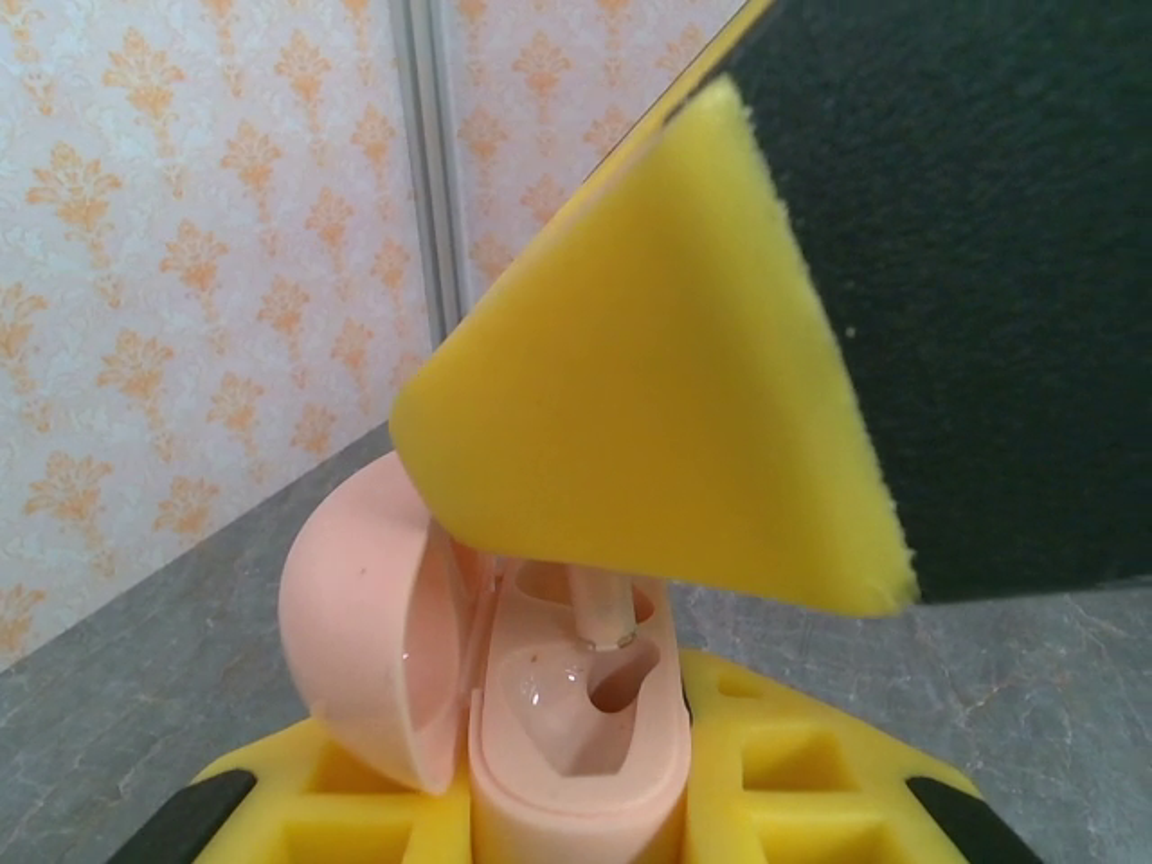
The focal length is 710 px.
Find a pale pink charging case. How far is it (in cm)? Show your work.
Location: (422, 639)
Endpoints: (282, 585), (687, 778)
Size in pixels = √((687 - 282)² + (778 - 585)²) = 449 px
Actual size ≈ 3.8 cm
Distance = focal length × actual size / size in pixels = 710 × 3.8 / 449 = 6.0 cm
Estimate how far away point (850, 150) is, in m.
0.037
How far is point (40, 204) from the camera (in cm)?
44.0
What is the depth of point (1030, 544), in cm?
4.3
